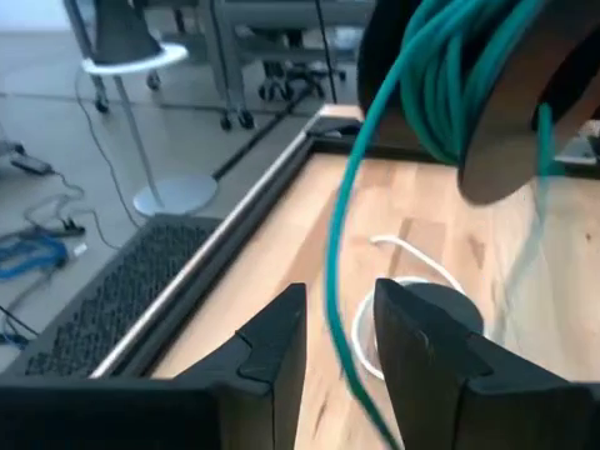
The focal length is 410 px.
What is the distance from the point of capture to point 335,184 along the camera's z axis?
48.3 centimetres

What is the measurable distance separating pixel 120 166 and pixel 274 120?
0.993 metres

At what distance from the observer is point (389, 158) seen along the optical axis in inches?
20.50

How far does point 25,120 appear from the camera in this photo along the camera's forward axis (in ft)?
9.930

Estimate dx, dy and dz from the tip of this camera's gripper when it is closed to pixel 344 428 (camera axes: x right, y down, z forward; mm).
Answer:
(15, 105, 137)

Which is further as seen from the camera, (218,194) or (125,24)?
(218,194)

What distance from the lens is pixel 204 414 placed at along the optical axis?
0.112ft

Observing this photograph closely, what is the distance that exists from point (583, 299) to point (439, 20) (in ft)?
1.033

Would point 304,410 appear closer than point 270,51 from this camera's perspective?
Yes

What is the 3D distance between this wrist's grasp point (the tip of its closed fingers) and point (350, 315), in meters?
0.217

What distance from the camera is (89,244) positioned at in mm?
1709

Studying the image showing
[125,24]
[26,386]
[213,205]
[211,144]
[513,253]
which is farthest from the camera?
[211,144]

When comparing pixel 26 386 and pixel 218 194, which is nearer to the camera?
pixel 26 386

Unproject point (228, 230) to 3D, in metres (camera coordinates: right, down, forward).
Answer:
(-0.069, 0.005, 0.394)

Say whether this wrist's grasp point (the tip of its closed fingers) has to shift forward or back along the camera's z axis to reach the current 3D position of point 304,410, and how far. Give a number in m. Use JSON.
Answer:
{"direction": "forward", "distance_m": 0.148}

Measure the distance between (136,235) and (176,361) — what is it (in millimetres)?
504

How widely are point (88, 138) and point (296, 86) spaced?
1.506m

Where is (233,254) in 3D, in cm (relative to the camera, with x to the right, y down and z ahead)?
(-6.3, 2.8, 38.4)

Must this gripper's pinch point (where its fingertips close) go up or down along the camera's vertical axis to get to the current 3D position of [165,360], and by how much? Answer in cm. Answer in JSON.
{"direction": "down", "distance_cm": 7.9}

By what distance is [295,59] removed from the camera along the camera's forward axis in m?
2.434

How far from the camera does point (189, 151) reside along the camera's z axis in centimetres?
239.1

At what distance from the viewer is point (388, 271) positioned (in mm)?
355

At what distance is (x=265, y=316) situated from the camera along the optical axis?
8.0cm

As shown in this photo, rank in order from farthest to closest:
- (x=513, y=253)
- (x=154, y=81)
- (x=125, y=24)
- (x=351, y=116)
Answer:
1. (x=154, y=81)
2. (x=125, y=24)
3. (x=351, y=116)
4. (x=513, y=253)

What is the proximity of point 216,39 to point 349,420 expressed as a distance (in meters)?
2.512

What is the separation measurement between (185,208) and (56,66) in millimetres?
3059

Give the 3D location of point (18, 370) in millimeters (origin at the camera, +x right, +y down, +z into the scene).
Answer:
(-363, 188, 521)
